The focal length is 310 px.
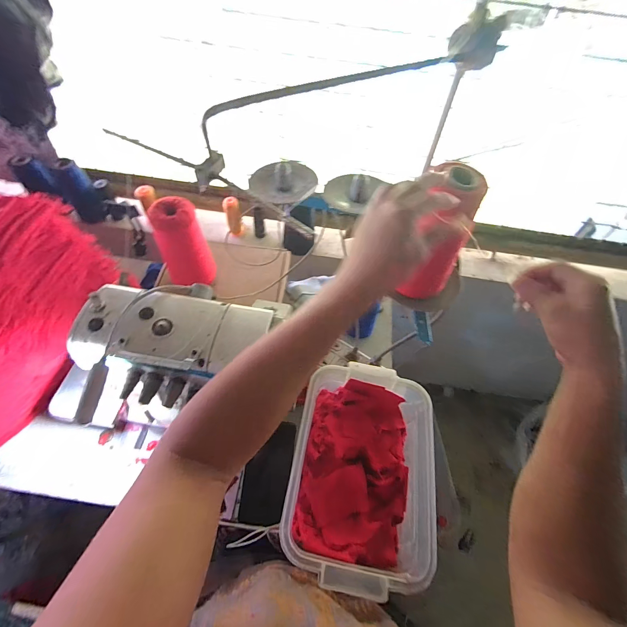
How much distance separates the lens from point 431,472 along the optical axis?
438 millimetres

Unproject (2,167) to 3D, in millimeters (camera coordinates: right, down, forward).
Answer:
(-933, -438, 943)

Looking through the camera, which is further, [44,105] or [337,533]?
[44,105]

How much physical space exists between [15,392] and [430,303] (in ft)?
2.38

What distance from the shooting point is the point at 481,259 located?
966 millimetres

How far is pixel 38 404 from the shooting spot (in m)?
0.60

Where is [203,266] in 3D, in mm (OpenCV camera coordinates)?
(-224, -96, 642)

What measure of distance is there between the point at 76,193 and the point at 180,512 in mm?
1007

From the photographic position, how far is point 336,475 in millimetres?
486

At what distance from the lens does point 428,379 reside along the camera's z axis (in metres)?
1.53

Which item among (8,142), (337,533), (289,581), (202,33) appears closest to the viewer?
(289,581)

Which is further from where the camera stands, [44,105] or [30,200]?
[44,105]

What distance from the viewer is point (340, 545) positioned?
17.21 inches

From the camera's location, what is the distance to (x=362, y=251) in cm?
25.9

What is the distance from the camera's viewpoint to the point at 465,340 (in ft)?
4.78

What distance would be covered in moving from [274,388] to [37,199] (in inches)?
26.20

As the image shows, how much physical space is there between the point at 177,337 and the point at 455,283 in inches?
16.30

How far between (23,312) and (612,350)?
34.13 inches

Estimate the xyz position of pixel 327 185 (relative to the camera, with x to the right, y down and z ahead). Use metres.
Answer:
(0.025, -0.225, 0.554)

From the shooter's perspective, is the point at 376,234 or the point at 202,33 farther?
the point at 202,33

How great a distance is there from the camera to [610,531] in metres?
0.25

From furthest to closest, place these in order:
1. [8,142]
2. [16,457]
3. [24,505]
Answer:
1. [24,505]
2. [8,142]
3. [16,457]

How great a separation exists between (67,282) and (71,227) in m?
0.12
